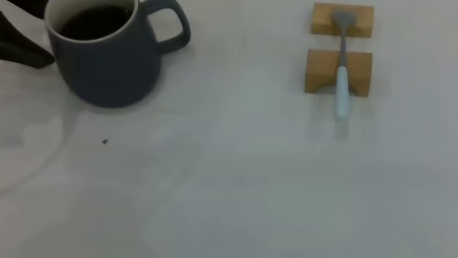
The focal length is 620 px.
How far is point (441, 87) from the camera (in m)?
0.587
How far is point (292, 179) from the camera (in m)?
0.543
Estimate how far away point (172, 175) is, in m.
0.549
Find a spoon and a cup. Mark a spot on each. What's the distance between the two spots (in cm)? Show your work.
Spoon: pixel (345, 19), depth ≈ 61.5 cm
Cup: pixel (111, 70), depth ≈ 54.3 cm
Gap across the image ≈ 22.5 cm
Depth gap = 61.5 − 54.3 = 7.2 cm
Total distance = √(gap across the image² + depth gap²) = √(22.5² + 7.2²) = 23.6 cm
